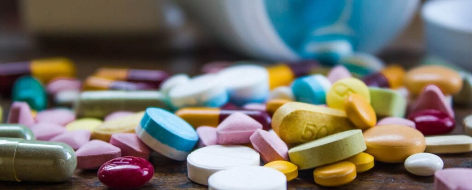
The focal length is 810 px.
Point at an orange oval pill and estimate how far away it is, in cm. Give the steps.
Position in the image: (393, 143)
Edges: (365, 143), (425, 143)
Span in the image = 425 - 365 = 60 px
Actual span ~ 1.1 cm
Distance from the camera = focal length * actual span / span in the image = 810 * 1.1 / 60 = 14.9 cm
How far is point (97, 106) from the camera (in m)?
0.188
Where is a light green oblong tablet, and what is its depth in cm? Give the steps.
Position in the image: (328, 149)
Edges: (290, 159), (362, 139)
Span in the image = sqrt((362 - 290)**2 + (159 - 139)**2) = 75 px
Actual span ~ 1.4 cm
Distance from the camera = focal length * actual span / span in the image = 810 * 1.4 / 75 = 15.1 cm
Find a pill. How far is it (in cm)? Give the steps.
Position in the image: (117, 101)
Edges: (74, 106), (165, 99)
Span in the image = sqrt((165 - 74)**2 + (106 - 99)**2) = 91 px
Actual span ~ 2.1 cm
Distance from the camera = focal length * actual span / span in the image = 810 * 2.1 / 91 = 18.7 cm
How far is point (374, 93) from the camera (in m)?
0.174
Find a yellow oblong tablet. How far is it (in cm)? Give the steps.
Position in the image: (308, 122)
Edges: (272, 122), (350, 121)
Span in the image = sqrt((350 - 272)**2 + (122 - 121)**2) = 78 px
Actual span ~ 1.5 cm
Distance from the camera = focal length * actual span / span in the image = 810 * 1.5 / 78 = 15.6 cm
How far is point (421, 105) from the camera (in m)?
0.178
